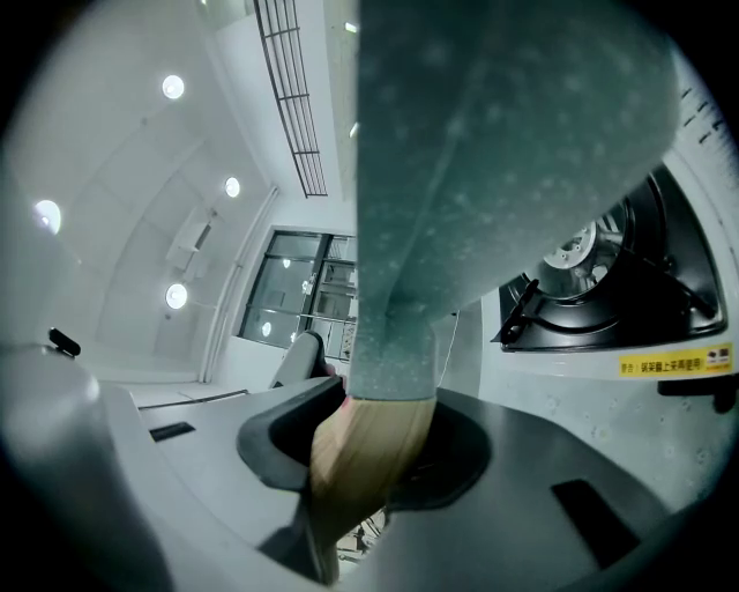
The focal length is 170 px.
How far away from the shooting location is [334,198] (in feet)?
17.035

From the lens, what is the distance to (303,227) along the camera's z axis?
5021 millimetres

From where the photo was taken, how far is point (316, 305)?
4.628 meters

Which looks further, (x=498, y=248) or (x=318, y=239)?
(x=318, y=239)

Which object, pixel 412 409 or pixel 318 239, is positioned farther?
pixel 318 239

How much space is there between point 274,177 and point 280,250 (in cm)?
244.8

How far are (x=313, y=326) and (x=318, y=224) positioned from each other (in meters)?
3.042

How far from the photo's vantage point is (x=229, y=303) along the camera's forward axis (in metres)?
4.068

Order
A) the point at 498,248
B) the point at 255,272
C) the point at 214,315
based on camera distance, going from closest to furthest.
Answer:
the point at 498,248 → the point at 214,315 → the point at 255,272

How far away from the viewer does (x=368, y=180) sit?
9.1 cm

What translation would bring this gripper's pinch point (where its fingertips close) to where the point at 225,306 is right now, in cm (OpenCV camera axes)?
(-382.6, 28.5, 382.0)

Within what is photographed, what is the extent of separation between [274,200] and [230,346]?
4888 millimetres

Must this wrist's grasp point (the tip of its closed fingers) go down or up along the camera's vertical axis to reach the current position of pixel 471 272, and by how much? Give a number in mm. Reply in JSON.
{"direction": "up", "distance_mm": 68}

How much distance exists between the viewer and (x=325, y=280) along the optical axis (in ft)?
16.007

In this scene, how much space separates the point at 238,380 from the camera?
360.1cm

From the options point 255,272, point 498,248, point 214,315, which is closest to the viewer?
point 498,248

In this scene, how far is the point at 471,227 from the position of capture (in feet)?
0.314

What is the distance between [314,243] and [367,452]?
5783 mm

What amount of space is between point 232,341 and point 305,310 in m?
2.195

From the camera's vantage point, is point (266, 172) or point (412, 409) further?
point (266, 172)

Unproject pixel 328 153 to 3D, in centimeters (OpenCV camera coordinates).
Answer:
(-101.8, -361.1, 369.4)

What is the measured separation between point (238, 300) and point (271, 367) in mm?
2122

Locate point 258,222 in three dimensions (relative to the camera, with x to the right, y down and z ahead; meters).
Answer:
(-3.435, -2.239, 4.691)

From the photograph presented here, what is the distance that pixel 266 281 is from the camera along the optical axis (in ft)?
16.137

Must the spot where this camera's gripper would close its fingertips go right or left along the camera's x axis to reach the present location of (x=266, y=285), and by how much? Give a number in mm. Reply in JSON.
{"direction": "left", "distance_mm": 3112}

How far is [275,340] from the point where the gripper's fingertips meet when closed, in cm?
509.8

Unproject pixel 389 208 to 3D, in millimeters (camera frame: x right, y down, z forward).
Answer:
(13, -50, 96)
